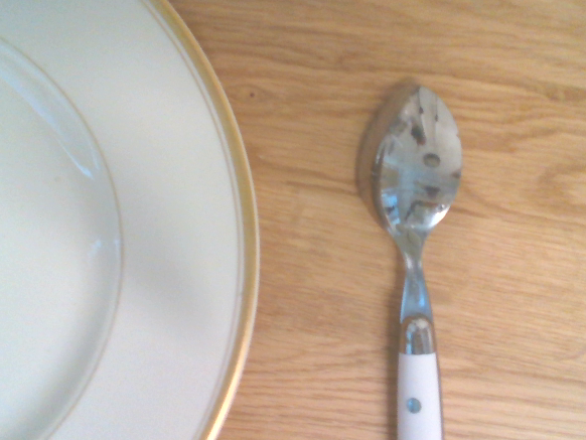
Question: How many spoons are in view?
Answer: One spoon

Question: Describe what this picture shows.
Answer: A cream plate with a gold rim and a metal spoon with a white handle are on a light wooden surface.

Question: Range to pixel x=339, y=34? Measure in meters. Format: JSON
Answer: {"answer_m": 0.208}

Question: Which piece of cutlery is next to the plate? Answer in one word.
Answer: Spoon

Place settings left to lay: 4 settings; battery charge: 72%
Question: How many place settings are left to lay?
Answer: 4 settings

